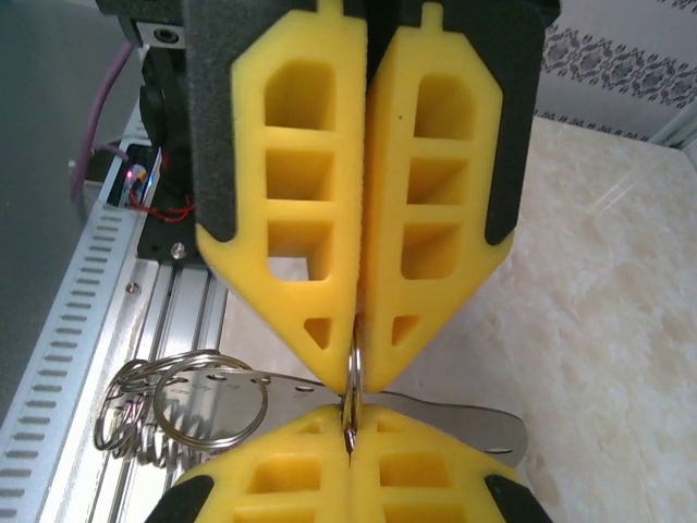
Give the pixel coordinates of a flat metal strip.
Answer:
(457, 420)

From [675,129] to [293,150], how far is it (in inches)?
37.13

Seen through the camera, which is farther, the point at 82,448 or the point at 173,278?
the point at 173,278

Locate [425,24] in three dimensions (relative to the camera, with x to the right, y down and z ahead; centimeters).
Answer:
(1.2, -3.7, 6.6)

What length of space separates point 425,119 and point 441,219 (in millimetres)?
19

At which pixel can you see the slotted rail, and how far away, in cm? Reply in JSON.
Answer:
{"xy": [77, 327], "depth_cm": 32.5}

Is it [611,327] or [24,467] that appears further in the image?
[611,327]

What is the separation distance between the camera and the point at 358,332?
8.0 cm

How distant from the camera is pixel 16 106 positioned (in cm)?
41.8

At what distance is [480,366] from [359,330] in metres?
0.35

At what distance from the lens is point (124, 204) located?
15.44 inches

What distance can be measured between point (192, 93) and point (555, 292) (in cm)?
48.8

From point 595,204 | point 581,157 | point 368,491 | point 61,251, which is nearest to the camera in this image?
point 368,491

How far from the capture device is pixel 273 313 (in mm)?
70

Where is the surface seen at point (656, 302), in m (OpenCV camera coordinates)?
(0.369, 0.043, 0.508)

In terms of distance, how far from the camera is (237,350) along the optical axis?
1.145ft

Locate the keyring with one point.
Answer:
[352,377]

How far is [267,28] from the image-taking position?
0.06 m

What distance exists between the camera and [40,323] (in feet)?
1.05

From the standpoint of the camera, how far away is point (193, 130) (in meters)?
0.06
